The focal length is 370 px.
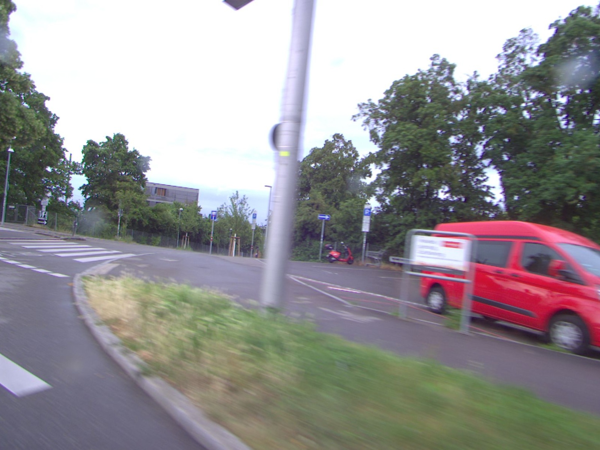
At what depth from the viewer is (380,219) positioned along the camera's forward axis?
23433 mm

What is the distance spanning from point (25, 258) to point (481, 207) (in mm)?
22039

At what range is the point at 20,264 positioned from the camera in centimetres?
887

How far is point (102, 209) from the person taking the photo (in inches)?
1657

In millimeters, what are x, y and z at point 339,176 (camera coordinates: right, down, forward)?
(4337, -5139, 41366)

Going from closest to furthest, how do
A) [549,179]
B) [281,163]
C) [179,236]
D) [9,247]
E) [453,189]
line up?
[281,163], [9,247], [549,179], [453,189], [179,236]

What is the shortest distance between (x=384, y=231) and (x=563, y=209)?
959 cm

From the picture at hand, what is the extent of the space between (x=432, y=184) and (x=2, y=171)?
34323 millimetres

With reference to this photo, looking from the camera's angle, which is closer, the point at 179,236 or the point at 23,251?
the point at 23,251

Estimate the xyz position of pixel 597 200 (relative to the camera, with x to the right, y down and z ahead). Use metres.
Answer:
(13.20, -1.05, 16.86)

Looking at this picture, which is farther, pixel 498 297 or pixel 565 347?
pixel 498 297

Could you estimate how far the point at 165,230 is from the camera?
51.6 meters

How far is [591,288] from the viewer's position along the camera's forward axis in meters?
6.16

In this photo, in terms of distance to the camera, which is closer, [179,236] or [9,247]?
[9,247]

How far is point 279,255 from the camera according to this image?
5.08m

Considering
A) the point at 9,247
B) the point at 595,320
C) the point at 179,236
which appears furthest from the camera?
the point at 179,236

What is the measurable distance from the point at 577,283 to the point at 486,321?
359 cm

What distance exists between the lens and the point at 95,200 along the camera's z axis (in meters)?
43.4

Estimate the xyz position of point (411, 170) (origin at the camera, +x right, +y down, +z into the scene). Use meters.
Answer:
(5.81, -2.75, 19.54)

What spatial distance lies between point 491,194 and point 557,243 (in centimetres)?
1823

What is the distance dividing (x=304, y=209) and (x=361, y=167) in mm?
19524

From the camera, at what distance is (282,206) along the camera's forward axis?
511cm

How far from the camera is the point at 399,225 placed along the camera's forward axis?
76.2 feet
